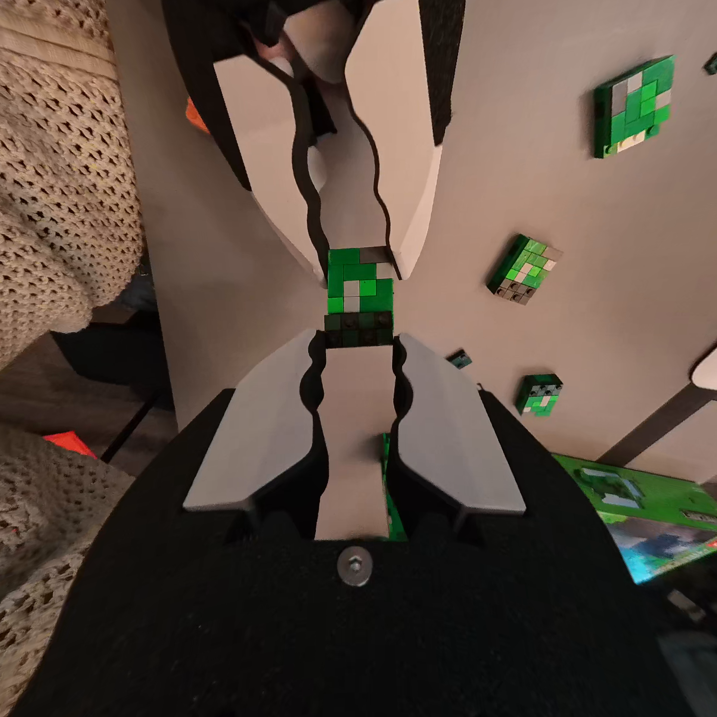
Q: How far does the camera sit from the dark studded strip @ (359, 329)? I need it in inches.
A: The dark studded strip @ (359, 329) appears at a camera distance of 6 in.
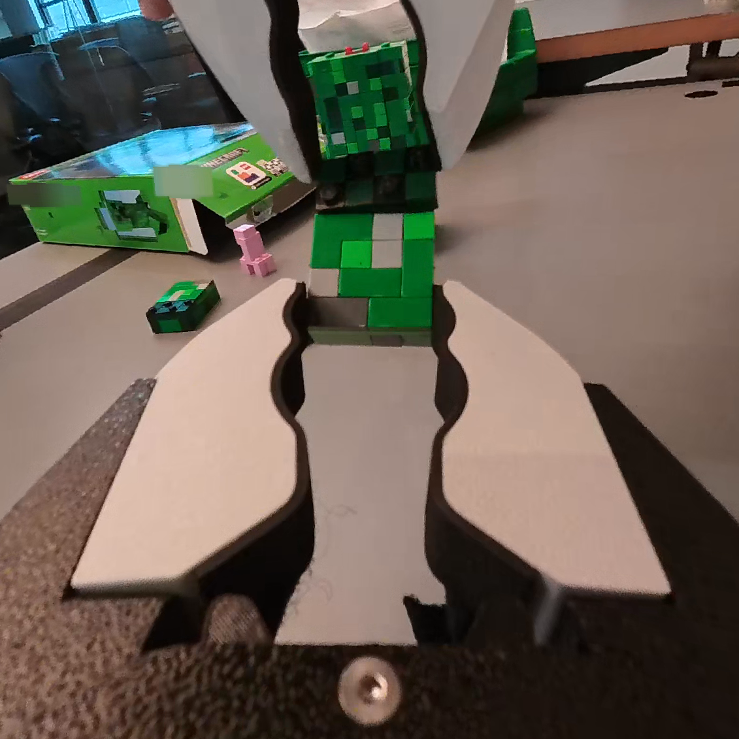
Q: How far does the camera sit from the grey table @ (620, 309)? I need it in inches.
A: The grey table @ (620, 309) appears at a camera distance of 12 in.
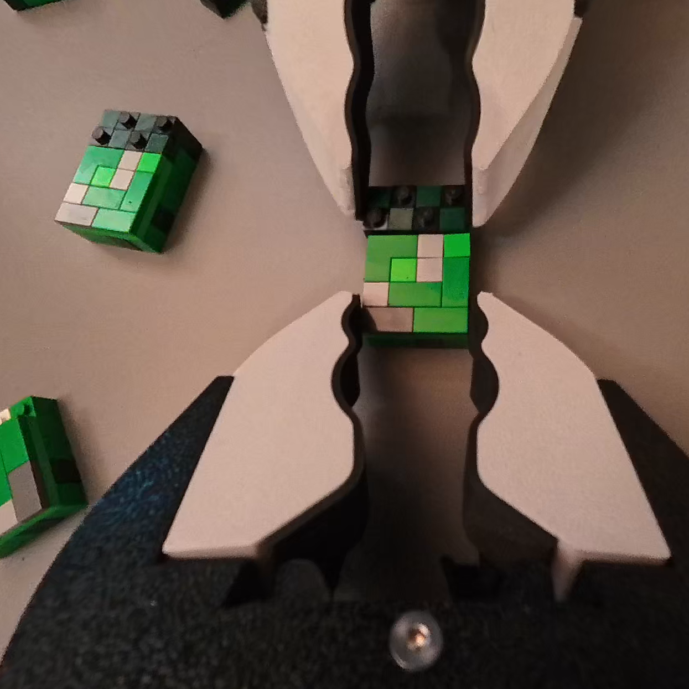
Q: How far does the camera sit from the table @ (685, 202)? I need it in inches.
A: The table @ (685, 202) appears at a camera distance of 5 in.
